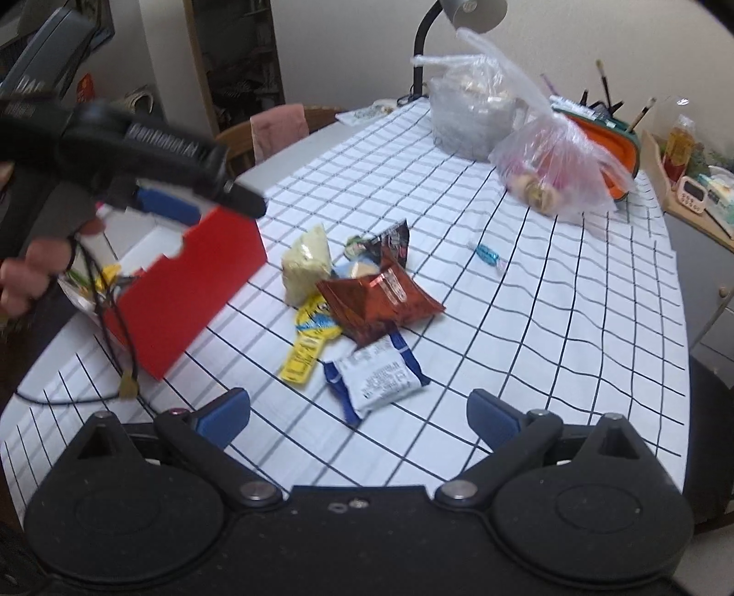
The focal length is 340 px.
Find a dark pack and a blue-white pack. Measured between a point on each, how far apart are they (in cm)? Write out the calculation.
Dark pack: pixel (394, 239), depth ~ 37.5 cm
Blue-white pack: pixel (376, 374), depth ~ 29.2 cm
Offset across the image ~ 13.7 cm
Depth offset = 37.5 - 29.2 = 8.3 cm
Total distance = sqrt(offset across the image**2 + depth offset**2) = sqrt(13.7**2 + 8.3**2) = 16.0 cm
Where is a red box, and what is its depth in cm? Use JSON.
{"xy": [192, 284], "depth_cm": 32.5}
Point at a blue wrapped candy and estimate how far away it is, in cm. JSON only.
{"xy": [488, 255], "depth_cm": 39.7}
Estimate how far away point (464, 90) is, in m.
0.52
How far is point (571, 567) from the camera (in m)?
0.03
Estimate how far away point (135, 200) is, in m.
0.20
